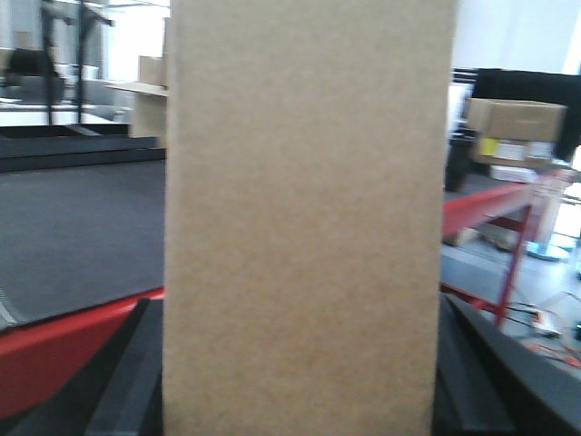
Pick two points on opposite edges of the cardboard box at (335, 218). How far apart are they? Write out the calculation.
Actual span ≈ 6.0 cm
Opposite edges: (166, 215), (440, 220)
Apparent span = √((440 - 166)² + (220 - 215)²) = 274 px
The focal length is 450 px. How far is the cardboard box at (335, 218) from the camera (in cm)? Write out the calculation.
Distance = focal length · actual span / apparent span = 450 · 6.0 / 274 = 9.9 cm
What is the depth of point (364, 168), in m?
0.107
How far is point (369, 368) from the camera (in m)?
0.100
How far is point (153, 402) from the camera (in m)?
0.080
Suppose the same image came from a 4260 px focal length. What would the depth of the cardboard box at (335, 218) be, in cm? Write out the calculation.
Distance = focal length · actual span / apparent span = 4260 · 6.0 / 274 = 93.3 cm
